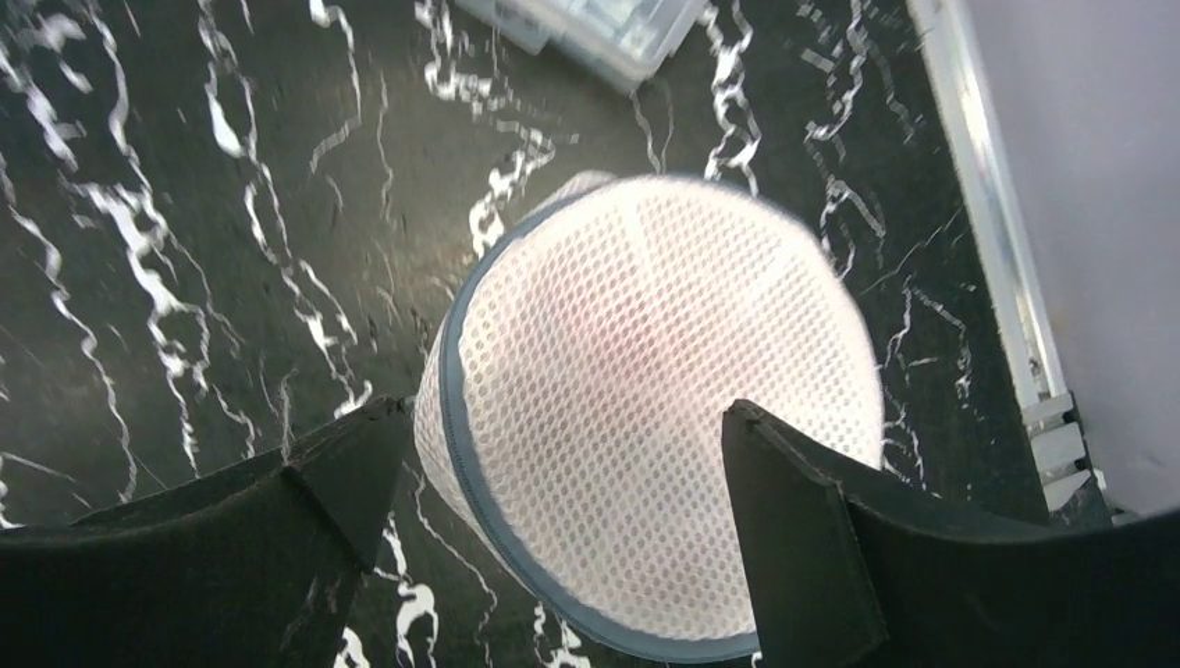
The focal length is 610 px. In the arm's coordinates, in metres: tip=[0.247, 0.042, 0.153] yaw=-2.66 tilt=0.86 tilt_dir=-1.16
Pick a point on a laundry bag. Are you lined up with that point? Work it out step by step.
Laundry bag: pixel (653, 305)
Spot straight below the gripper: (553, 397)
Error right in the picture ≈ 0.034 m
Error up in the picture ≈ 0.028 m
Picture right, in the arm's axes = (cos(yaw), sin(yaw)) = (cos(-2.66), sin(-2.66)) = (-0.886, -0.463)
Picture up, in the arm's axes = (-sin(yaw), cos(yaw)) = (0.463, -0.886)
Move = error right · picture right + error up · picture up = 0.034 · (-0.886, -0.463) + 0.028 · (0.463, -0.886) = (-0.017, -0.041) m
Target = tip + move = (0.247, 0.042) + (-0.017, -0.041) = (0.230, 0.001) m
Distance to move = √((-0.017)² + (-0.041)²) = 0.044 m
Lined up (within 0.02 m)? 0.044 ≥ 0.02, so no
